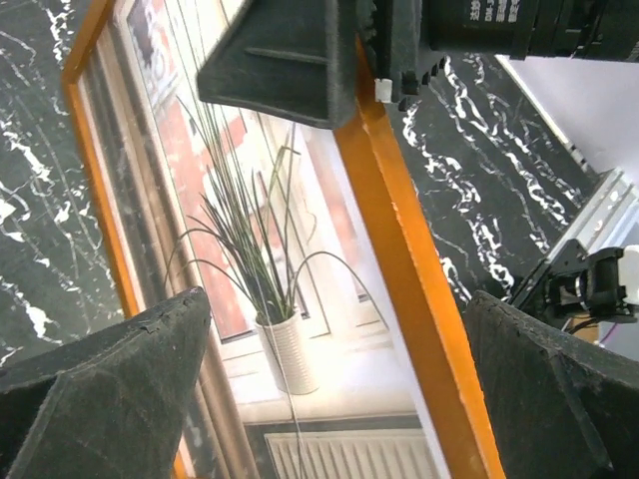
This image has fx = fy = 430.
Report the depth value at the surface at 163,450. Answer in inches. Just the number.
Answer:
4.5
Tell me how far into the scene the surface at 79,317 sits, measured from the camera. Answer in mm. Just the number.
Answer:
413
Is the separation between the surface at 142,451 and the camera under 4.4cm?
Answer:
No
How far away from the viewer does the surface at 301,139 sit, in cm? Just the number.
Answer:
21.3
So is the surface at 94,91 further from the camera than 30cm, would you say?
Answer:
Yes
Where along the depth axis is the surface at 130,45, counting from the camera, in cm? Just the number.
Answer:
35.2
